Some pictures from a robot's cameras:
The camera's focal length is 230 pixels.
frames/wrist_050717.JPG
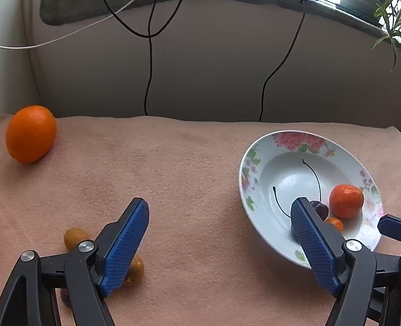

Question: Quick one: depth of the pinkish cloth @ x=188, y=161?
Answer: ~25.7 centimetres

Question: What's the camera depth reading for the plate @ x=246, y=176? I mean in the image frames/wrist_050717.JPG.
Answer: ~21.4 centimetres

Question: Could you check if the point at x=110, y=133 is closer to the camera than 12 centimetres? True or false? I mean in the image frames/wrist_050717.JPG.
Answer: false

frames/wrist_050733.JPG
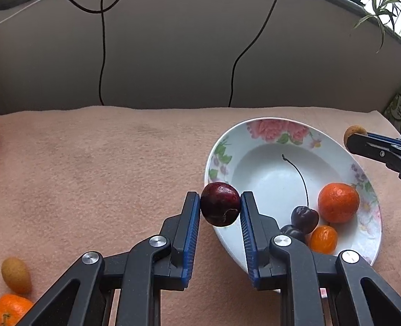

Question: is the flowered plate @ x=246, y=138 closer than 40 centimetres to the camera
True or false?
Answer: true

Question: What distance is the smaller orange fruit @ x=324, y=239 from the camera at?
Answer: ~15.2 centimetres

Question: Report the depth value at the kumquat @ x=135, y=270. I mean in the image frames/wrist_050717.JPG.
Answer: ~15.4 centimetres

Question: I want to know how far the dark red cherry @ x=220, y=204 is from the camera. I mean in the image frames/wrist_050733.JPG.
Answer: ~11.4 centimetres

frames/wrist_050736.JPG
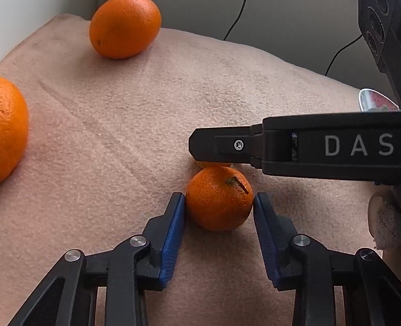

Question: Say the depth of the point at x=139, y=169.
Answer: ~13.2 centimetres

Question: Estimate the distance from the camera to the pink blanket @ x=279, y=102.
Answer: ~20.5 centimetres

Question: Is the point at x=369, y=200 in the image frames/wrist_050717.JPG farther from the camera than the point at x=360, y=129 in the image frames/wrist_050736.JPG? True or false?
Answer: true

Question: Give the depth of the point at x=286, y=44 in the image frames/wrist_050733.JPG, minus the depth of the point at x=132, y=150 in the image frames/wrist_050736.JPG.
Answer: 21.6 centimetres

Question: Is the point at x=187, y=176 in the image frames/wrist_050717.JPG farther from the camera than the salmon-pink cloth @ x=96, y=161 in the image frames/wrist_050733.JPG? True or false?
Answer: true

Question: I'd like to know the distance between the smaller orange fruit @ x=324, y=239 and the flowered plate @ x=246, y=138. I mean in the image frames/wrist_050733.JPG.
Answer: ~11.5 centimetres

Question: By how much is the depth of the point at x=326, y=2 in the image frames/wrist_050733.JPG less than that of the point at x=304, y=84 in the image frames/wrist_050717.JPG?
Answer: 13.4 centimetres

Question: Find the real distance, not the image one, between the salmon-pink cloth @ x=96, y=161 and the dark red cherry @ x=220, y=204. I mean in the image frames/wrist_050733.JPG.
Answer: ~13.1 centimetres

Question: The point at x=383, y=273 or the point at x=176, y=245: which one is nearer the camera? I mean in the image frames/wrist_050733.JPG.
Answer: the point at x=176, y=245

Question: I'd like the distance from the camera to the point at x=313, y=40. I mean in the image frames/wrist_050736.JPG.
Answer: ~35.2 centimetres

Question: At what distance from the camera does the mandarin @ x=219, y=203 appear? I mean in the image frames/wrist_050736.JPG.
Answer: ~10.7 centimetres

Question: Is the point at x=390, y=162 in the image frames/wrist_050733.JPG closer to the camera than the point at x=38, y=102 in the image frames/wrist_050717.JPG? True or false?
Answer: true

